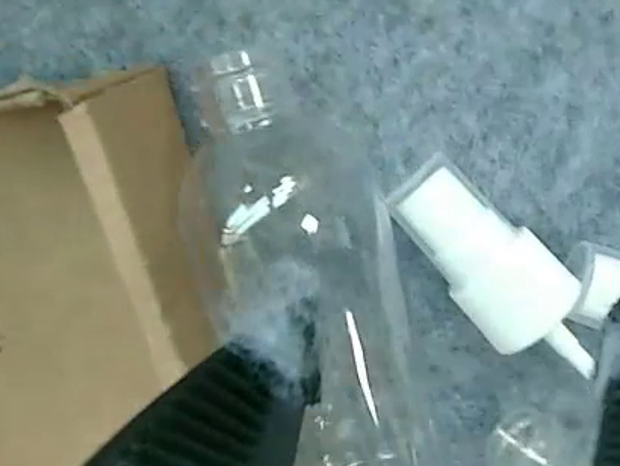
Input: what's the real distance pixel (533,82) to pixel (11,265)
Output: 130 mm
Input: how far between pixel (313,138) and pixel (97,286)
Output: 66 mm
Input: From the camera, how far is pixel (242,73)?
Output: 146 mm
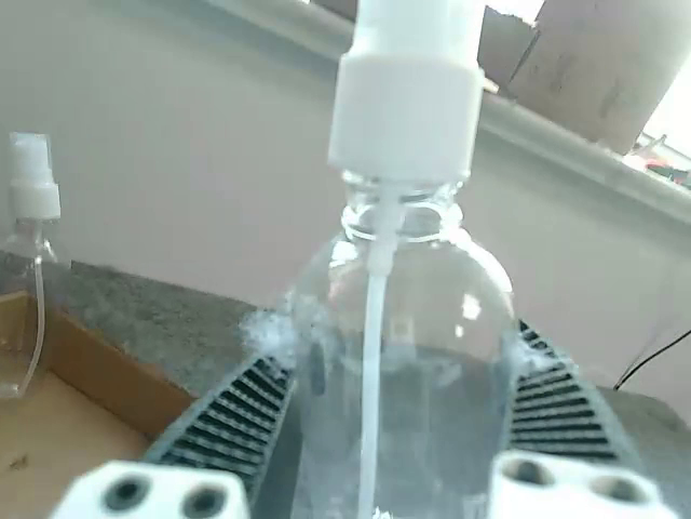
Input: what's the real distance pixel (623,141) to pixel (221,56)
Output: 425 mm
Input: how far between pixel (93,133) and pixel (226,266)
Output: 158 mm
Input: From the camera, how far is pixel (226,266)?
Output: 469 mm
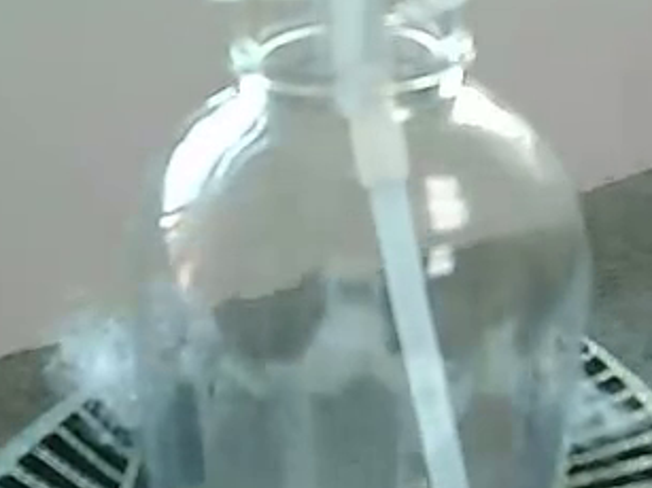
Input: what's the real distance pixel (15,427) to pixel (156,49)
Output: 173 mm
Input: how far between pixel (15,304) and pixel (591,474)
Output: 372 mm
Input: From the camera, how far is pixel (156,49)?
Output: 411 mm
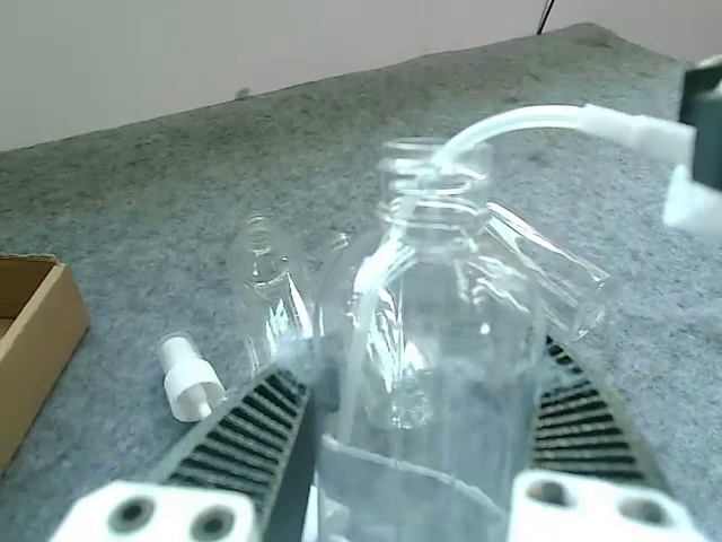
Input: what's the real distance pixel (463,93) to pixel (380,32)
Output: 103 mm
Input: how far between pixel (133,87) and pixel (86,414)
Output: 290 mm
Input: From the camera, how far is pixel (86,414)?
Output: 226 mm
